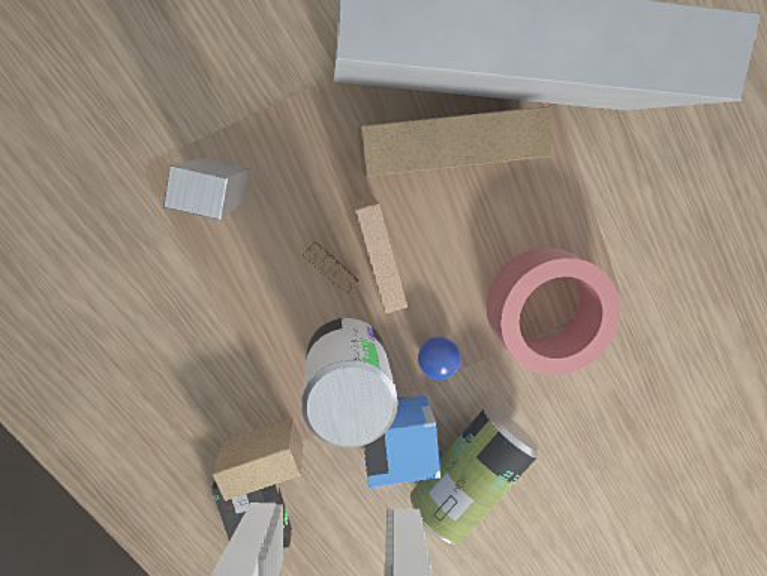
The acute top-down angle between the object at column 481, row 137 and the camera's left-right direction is 6 degrees.
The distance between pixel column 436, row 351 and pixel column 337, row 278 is 4.4 in.
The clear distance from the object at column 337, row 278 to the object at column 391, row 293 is 0.6 in.
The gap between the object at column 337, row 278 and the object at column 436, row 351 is 3.3 in.
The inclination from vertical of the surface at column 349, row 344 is 0 degrees.
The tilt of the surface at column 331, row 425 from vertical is 90 degrees.
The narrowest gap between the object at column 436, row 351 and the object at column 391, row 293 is 2.0 in.
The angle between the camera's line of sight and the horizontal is 74 degrees.
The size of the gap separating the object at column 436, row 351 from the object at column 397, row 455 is 1.1 in.
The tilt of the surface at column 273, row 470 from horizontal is 0 degrees.
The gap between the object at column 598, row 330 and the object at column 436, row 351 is 1.5 in.
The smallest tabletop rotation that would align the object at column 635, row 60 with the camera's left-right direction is 5 degrees.
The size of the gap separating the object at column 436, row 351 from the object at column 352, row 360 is 1.2 in.
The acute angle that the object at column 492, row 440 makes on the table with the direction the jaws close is 53 degrees.
